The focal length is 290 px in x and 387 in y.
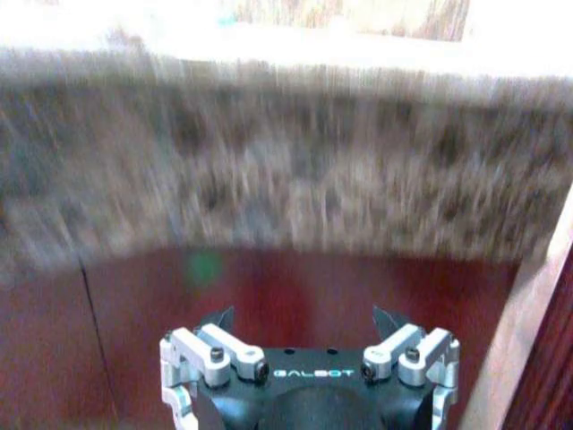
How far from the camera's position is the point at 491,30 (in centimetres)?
60.1

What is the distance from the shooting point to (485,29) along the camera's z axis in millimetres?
614
